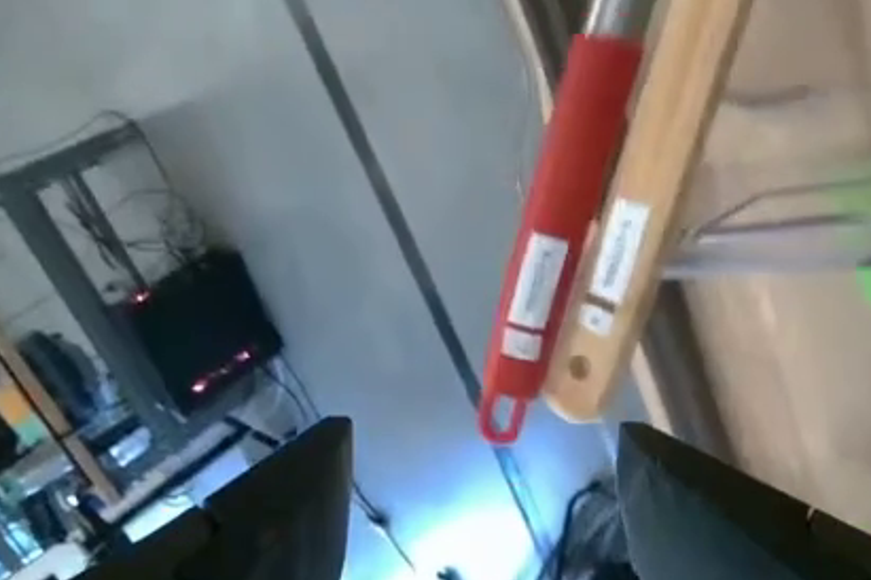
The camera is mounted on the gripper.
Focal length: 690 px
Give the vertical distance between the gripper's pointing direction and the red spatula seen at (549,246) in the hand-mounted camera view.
Nudge it 1.0 cm up.

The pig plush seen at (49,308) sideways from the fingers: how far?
I can't answer that: there isn't a pig plush in the photo.

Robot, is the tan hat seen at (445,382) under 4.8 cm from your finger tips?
There isn't a tan hat in this view.

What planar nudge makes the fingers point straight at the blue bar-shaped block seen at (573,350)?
I can't tell, because I don't see any blue bar-shaped block.

